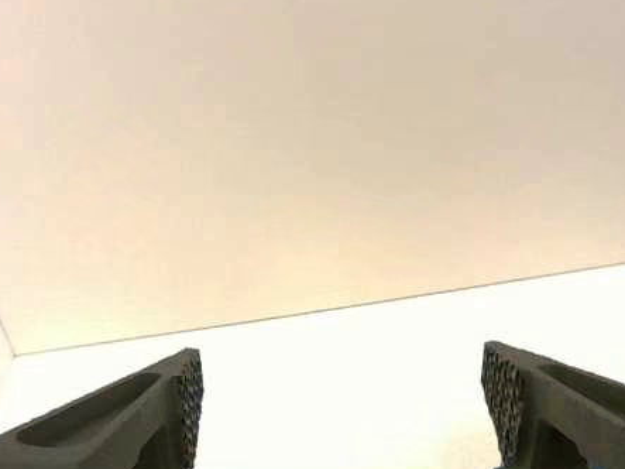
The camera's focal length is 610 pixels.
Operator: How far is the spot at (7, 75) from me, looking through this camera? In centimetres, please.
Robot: 54.0 cm.
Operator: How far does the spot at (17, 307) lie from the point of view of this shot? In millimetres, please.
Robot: 659 mm.
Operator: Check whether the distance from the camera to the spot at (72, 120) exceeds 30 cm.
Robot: Yes.
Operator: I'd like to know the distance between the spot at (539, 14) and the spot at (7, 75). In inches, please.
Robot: 19.2 in.
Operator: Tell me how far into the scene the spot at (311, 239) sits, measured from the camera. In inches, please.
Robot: 26.4 in.
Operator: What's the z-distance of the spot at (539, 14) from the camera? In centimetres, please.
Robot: 58.4 cm.
